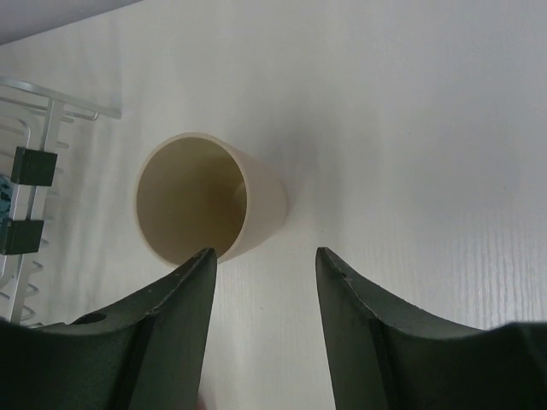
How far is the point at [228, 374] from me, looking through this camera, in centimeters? 29.3 cm
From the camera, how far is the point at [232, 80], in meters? 0.295 m
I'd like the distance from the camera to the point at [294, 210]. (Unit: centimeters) 27.4 cm
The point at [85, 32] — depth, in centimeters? 35.6 cm
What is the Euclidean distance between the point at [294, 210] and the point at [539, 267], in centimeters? 17.1 cm
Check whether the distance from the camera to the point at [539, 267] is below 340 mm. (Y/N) Y
